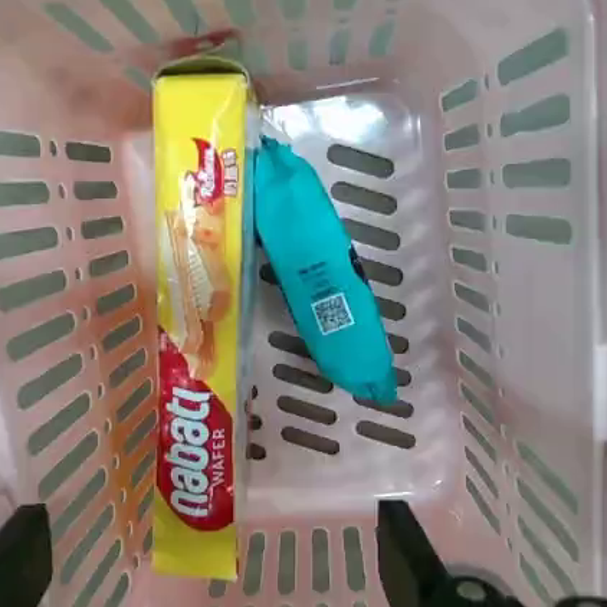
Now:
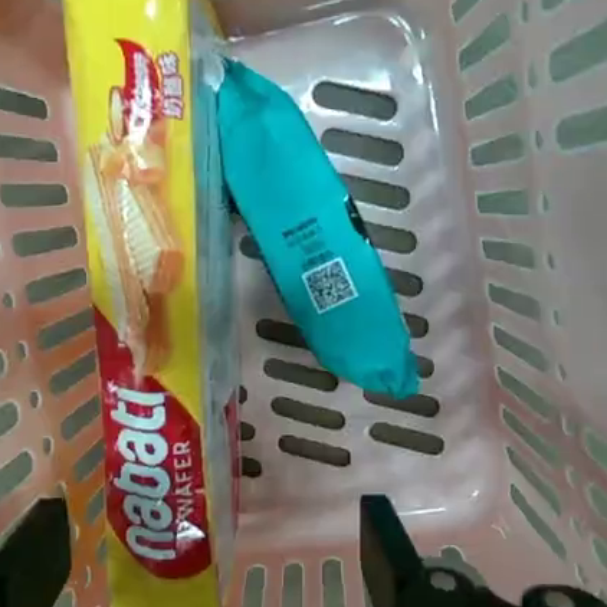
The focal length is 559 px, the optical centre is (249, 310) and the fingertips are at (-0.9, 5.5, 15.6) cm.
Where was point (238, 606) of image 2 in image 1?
[243, 560]
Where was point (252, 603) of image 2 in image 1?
[254, 559]
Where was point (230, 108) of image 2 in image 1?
[264, 173]
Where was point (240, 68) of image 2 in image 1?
[275, 144]
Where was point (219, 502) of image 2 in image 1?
[239, 477]
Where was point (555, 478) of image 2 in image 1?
[496, 471]
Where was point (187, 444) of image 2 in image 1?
[222, 431]
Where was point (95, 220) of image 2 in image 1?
[166, 264]
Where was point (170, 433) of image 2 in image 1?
[211, 423]
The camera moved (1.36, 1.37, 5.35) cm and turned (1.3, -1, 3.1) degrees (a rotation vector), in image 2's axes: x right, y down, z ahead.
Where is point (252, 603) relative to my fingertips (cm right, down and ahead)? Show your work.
Same point in image 1: (254, 559)
Lens distortion: small
With the camera's turn undone = (254, 559) rotated by (-1.3, 1, -3.1) degrees = (278, 574)
Shift in y = 574 - 603 = -29 px
Pixels from centre = 574 - 310 = 264 px
Depth = (focal length * move down - pixels from centre * move ahead) / shift = (559 * 1.37 - 264 * 5.35) / (-29) = (765.83 - 1412.4) / (-29) = -646.57 / (-29) = 22.3 cm
Right of the camera: about 0.1 cm
Down from the camera: about 11.9 cm
From the fingertips = (right, down, depth) - fingertips = (0.1, 11.9, 22.3) - (-0.9, 5.5, 15.6) = (1.0, 6.4, 6.7) cm
Between the fingers? no
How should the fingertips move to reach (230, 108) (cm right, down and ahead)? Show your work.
Same point in image 1: (264, 173)
Lens distortion: small
With the camera's turn undone = (264, 173) rotated by (-1.3, 1, -3.1) degrees = (267, 185)
Shift in y = 185 - 108 = 77 px
Pixels from centre = 185 - 310 = -125 px
Depth = (focal length * move down - pixels from centre * move ahead) / shift = (559 * 1.37 - (-125) * 5.35) / 77 = (765.83 - (-668.75)) / 77 = 1434.58 / 77 = 18.6 cm
Right of the camera = (x - centre x) * depth / focal length = (230 - 249) * 18.6 / 559 = -0.6 cm
Down from the camera = (y - centre y) * depth / focal length = (108 - 310) * 18.6 / 559 = -6.7 cm
From the fingertips = (right, down, depth) - fingertips = (-0.6, -6.7, 18.6) - (-0.9, 5.5, 15.6) = (0.3, -12.2, 3.0) cm
Between the fingers? no
